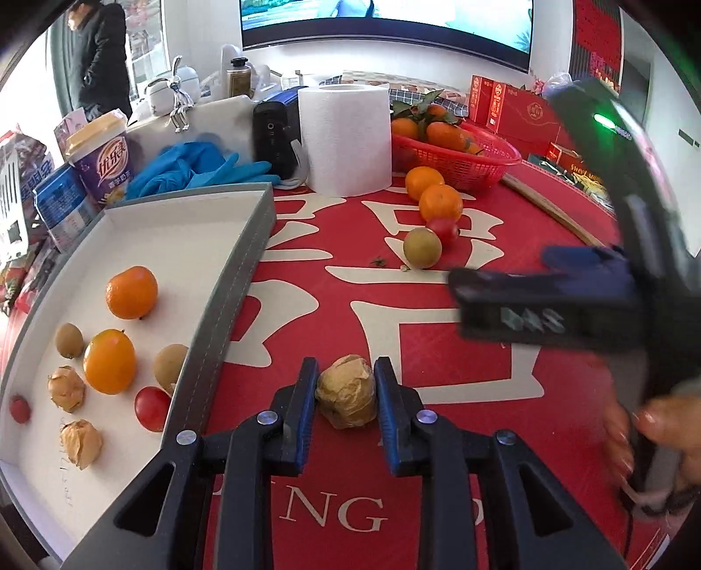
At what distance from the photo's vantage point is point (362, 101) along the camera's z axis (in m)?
0.168

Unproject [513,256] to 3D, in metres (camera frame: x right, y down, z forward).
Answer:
(0.137, -0.035, 0.185)

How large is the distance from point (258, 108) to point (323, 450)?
271 mm

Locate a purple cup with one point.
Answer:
(103, 160)

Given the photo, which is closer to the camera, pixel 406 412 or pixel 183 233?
pixel 406 412

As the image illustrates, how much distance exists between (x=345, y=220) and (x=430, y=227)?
6.8 centimetres

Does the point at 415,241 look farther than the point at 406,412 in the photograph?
Yes

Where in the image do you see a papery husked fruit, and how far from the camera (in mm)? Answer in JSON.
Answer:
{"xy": [346, 397], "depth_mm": 99}

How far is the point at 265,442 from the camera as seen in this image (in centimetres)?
7.1

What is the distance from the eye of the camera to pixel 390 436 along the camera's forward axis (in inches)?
2.93

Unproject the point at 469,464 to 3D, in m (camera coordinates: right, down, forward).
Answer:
(0.038, 0.050, 0.064)

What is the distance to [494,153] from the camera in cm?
26.3

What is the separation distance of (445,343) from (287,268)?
4.30 inches

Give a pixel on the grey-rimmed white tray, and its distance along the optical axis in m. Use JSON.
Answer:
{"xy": [232, 281], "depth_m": 0.138}

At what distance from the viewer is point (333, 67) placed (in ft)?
4.067

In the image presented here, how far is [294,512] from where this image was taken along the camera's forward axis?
0.283ft

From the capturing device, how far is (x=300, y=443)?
0.072 meters

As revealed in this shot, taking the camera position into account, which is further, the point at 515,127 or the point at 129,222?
the point at 515,127

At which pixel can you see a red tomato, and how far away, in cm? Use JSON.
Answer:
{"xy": [151, 409], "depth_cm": 9.3}

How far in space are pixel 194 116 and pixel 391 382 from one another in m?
0.283

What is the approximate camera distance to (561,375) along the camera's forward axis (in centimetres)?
11.9
